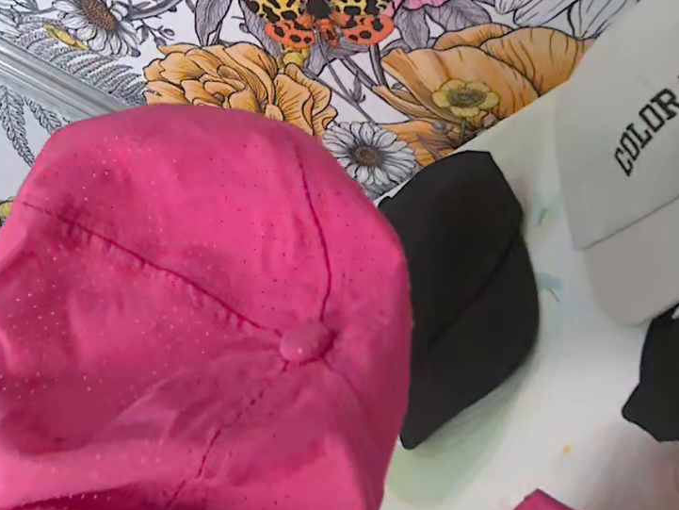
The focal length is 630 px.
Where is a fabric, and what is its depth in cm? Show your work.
Location: (456, 210)
Edges: (451, 155), (472, 402)
Span in the image = √((472 − 451)² + (402 − 155)²) = 248 px
True span ≈ 19.2 cm
Distance = focal length × true span ÷ span in the image = 630 × 19.2 ÷ 248 = 48.8 cm
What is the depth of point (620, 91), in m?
0.360
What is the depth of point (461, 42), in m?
0.577
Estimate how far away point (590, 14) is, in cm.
51.5
